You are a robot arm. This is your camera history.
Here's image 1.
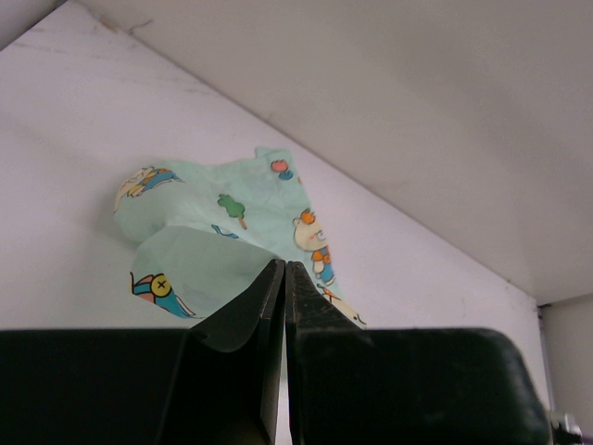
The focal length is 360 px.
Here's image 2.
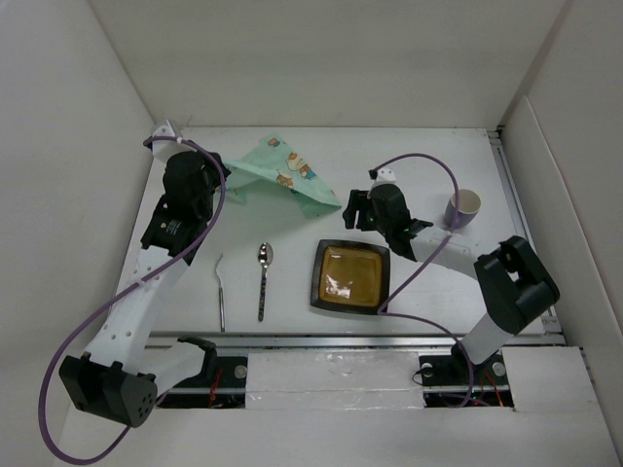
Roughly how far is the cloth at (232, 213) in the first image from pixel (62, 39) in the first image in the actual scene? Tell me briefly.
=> About 0.328 meters, straight-line.
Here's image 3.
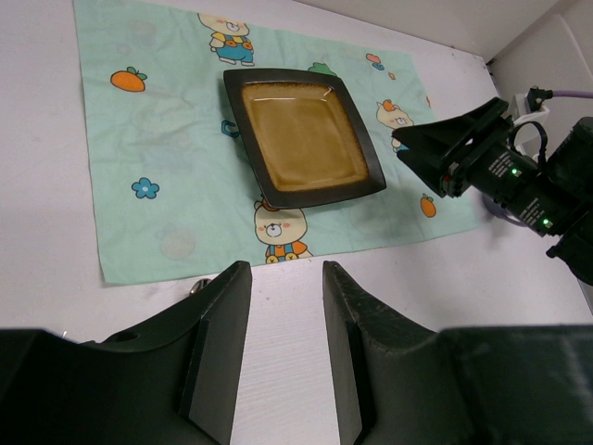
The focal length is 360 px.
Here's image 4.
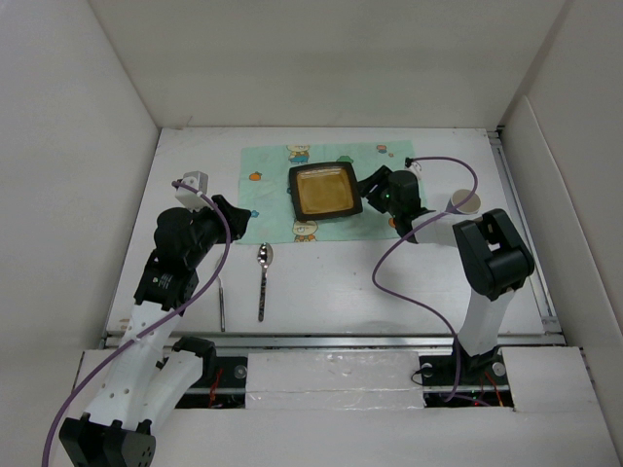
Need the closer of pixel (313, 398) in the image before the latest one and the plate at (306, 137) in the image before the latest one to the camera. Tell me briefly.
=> Pixel (313, 398) in the image before the latest one is the nearer one.
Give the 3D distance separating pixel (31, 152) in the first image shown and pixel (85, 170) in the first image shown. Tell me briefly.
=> That's roughly 0.057 meters.
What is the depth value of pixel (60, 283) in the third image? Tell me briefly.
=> I'd say 0.315 meters.
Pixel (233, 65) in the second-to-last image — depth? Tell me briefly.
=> Roughly 0.486 meters from the viewpoint.
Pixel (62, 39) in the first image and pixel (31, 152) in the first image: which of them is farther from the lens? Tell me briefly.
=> Farther: pixel (62, 39) in the first image
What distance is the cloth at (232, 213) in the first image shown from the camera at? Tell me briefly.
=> It's about 0.512 meters away.
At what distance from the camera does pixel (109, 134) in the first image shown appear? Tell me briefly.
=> I'd estimate 0.469 meters.
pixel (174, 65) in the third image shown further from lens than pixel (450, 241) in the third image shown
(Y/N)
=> N.
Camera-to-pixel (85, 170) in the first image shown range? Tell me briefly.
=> 0.436 meters.
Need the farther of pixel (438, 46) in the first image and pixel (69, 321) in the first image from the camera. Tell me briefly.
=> It would be pixel (438, 46) in the first image.
